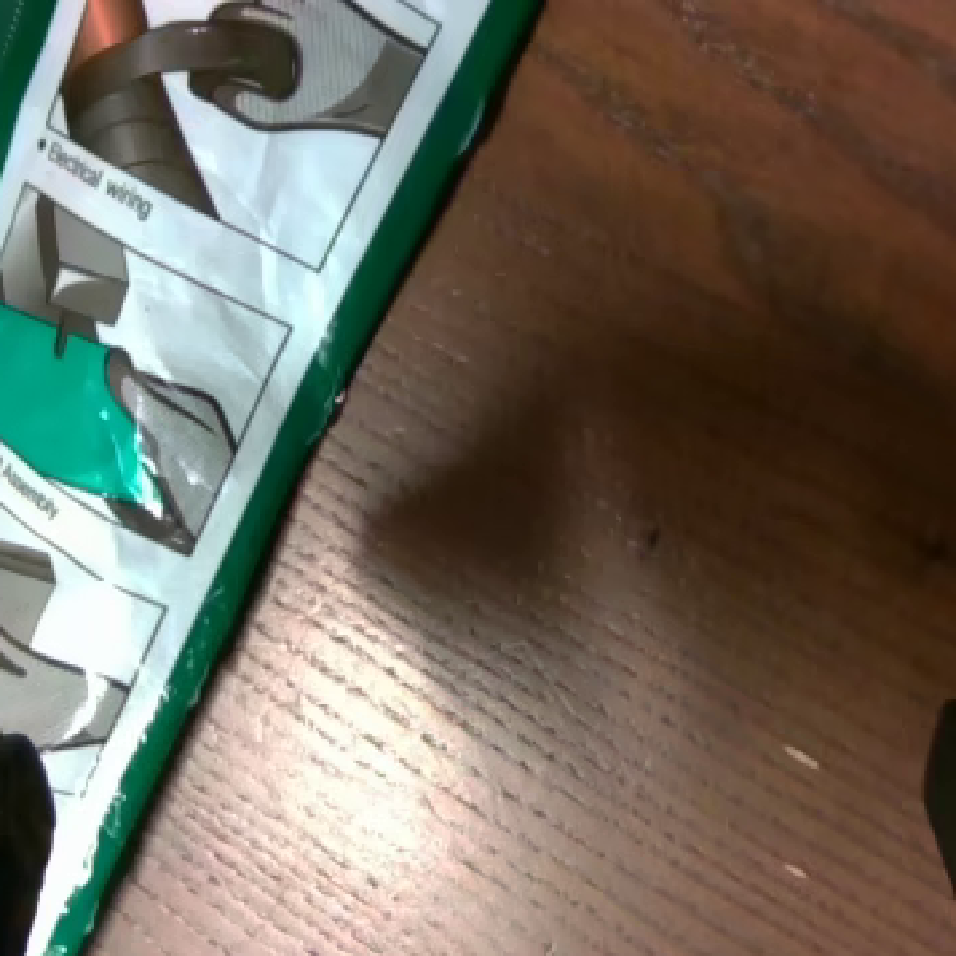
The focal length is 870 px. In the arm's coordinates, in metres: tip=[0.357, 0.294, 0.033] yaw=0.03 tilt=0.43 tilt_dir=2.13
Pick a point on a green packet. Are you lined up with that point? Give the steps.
Green packet: pixel (30, 226)
Where the gripper would land: (526, 685)
Gap right in the image ≈ -0.073 m
Gap up in the image ≈ 0.070 m
Image right, in the arm's axes = (cos(yaw), sin(yaw)) = (cos(0.03), sin(0.03)) = (1.000, 0.030)
Image up, in the arm's axes = (-sin(yaw), cos(yaw)) = (-0.030, 1.000)
Move = gap right · image right + gap up · image up = -0.073 · (1.000, 0.030) + 0.070 · (-0.030, 1.000) = (-0.075, 0.068) m
Target = tip + move = (0.357, 0.294) + (-0.075, 0.068) = (0.282, 0.362) m
Distance to move = √((-0.075)² + 0.068²) = 0.101 m
Lined up (within 0.02 m)? 0.101 ≥ 0.02, so no
